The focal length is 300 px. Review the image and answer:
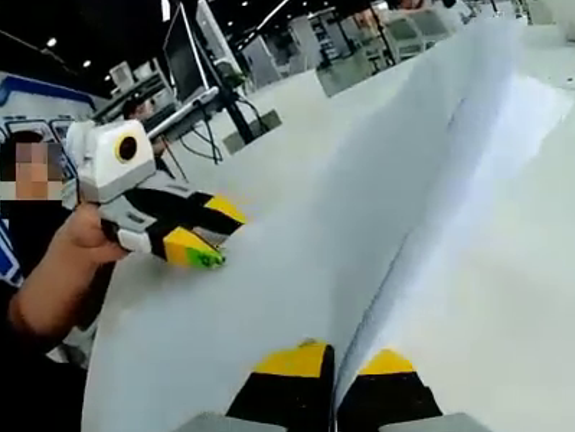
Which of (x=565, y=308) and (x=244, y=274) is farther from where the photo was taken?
(x=244, y=274)

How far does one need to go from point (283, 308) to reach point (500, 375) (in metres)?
0.122

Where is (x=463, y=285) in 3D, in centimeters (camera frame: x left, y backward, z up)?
(-8.0, -12.1, -3.4)

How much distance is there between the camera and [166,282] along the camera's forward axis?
0.281m

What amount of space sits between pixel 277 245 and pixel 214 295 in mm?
63

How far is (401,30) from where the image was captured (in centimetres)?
281.9

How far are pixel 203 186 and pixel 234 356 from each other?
40.4 cm

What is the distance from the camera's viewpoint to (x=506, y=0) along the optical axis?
2.495 metres

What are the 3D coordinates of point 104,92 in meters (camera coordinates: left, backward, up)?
(3.625, -4.732, 2.278)

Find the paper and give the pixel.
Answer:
(346, 216)

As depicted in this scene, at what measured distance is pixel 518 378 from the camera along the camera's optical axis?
73 mm

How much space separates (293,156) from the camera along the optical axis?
0.410m

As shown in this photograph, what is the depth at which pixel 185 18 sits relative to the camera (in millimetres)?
593

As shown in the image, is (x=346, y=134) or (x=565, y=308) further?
(x=346, y=134)

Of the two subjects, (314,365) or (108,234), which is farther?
(108,234)

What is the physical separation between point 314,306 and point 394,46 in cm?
391.3

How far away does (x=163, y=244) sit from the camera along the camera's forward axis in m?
0.227

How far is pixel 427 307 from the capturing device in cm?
12.3
